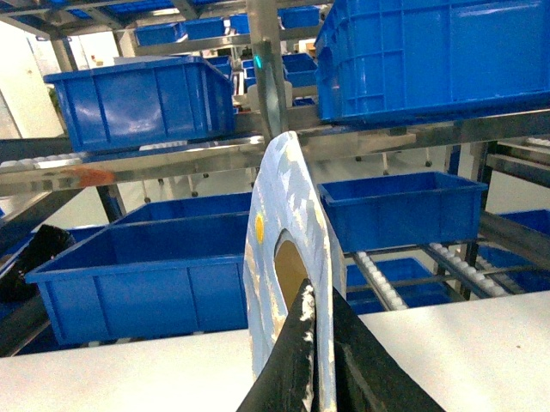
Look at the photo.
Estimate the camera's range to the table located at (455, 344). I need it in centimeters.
56.8 cm
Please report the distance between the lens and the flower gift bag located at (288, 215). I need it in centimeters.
10.9 cm
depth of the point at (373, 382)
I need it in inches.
2.5 in
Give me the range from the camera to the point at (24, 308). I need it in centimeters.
84.7 cm
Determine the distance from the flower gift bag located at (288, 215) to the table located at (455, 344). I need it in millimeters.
582 mm
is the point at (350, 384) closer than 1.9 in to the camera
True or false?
False
